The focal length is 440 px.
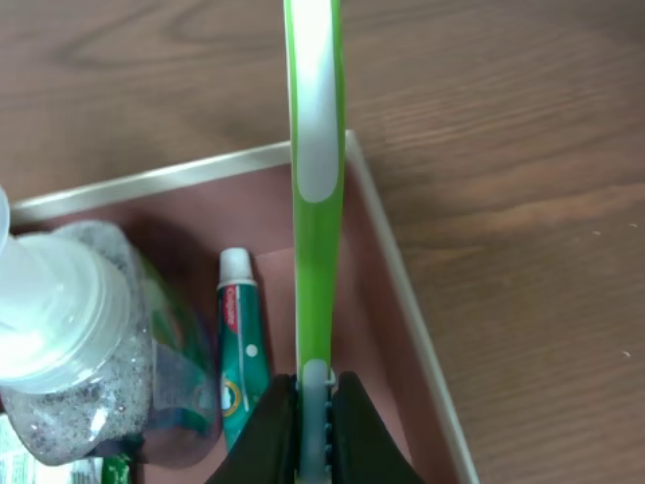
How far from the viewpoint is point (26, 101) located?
31.6 centimetres

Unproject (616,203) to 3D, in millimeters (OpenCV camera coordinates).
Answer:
(169, -22, 257)

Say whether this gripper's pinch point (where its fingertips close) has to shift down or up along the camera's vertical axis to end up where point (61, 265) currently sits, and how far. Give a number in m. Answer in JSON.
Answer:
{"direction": "up", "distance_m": 0.028}

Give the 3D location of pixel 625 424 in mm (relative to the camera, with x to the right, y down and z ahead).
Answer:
(139, 84, 205)

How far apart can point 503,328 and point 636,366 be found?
2.47 inches

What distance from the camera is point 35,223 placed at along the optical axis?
0.562 ft

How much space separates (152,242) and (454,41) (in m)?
0.259

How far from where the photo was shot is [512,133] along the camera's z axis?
283mm

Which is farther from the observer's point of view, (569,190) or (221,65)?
(221,65)

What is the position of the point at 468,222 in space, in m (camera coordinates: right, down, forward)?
(0.084, -0.011, 0.255)

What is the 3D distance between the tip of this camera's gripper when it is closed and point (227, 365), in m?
0.120

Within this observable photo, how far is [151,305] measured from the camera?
0.464 ft

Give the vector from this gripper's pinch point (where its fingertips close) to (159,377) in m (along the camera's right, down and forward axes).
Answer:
(-0.046, 0.008, 0.039)

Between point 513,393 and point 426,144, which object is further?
point 426,144

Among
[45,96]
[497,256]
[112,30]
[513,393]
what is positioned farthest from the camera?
[112,30]

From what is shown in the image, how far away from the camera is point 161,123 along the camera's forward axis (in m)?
0.300

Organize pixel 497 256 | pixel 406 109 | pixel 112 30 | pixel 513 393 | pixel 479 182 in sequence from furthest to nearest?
1. pixel 112 30
2. pixel 406 109
3. pixel 479 182
4. pixel 497 256
5. pixel 513 393

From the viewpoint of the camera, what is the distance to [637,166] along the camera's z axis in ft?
0.879

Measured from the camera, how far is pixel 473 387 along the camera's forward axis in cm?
21.5

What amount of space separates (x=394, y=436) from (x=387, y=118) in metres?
0.194

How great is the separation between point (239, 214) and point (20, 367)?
0.374 feet

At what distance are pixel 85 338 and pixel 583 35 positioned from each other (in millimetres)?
368

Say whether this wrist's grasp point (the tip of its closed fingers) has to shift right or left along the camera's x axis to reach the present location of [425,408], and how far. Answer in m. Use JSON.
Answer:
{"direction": "right", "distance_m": 0.039}

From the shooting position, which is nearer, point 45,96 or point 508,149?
point 508,149

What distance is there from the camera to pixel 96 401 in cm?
11.8

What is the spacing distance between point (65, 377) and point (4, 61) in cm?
34.6

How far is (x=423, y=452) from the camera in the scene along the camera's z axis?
0.168m
